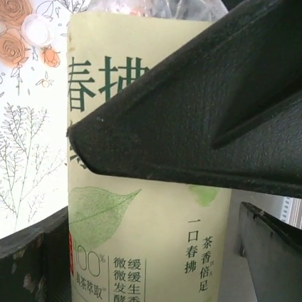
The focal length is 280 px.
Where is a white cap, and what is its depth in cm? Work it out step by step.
Position in the image: (38, 29)
Edges: (36, 14), (36, 46)
Size in the image = 46 - 14 = 32 px
Actual size ≈ 3.3 cm
Distance = focal length × actual size / size in the image = 280 × 3.3 / 32 = 28.9 cm
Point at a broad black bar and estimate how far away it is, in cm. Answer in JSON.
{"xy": [256, 93], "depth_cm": 6.5}
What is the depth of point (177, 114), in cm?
6.5
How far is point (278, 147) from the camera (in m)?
0.069
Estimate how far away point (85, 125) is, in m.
0.064
